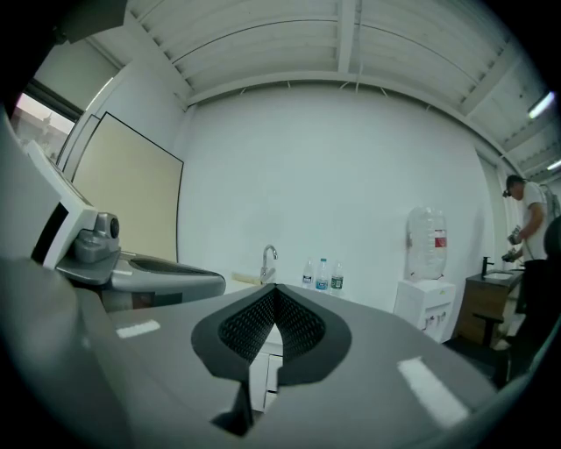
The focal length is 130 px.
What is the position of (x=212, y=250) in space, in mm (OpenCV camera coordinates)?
(-530, 220, 960)

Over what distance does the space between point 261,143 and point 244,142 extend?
165mm

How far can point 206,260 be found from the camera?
95.8cm

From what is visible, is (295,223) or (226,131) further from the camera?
(226,131)

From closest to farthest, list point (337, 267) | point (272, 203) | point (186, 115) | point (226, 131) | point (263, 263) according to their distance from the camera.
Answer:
point (337, 267), point (263, 263), point (272, 203), point (226, 131), point (186, 115)

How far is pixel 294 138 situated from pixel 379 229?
3.102 ft

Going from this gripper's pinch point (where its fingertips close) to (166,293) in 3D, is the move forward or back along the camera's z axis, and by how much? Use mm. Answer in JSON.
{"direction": "back", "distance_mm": 35}

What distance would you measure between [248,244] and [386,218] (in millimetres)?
987

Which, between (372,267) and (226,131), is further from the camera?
(226,131)

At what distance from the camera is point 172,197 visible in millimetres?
1034

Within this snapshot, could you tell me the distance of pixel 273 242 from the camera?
2.918ft

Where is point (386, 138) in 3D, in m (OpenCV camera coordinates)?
(0.919, -0.733, 0.855)

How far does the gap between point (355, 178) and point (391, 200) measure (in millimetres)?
313

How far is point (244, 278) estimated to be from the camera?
2.691ft

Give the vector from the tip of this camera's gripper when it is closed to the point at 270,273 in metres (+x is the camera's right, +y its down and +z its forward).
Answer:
(-0.052, 0.246, 0.642)

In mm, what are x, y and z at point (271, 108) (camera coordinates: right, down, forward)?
(-92, -1145, 1090)

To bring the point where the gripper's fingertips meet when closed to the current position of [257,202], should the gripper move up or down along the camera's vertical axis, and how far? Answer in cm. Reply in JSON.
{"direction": "up", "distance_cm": 20.0}

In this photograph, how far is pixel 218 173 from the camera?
41.70 inches

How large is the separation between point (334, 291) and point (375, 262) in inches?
14.59

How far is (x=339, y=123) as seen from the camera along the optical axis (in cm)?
94.4

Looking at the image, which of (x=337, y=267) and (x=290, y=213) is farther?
(x=290, y=213)

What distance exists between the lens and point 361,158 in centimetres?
87.0

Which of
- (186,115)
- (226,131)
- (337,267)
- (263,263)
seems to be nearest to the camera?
(337,267)

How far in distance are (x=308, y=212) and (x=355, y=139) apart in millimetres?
745

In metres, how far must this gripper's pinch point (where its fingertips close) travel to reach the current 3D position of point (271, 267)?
0.799

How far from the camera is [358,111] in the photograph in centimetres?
93.2

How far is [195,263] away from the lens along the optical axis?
3.190 feet
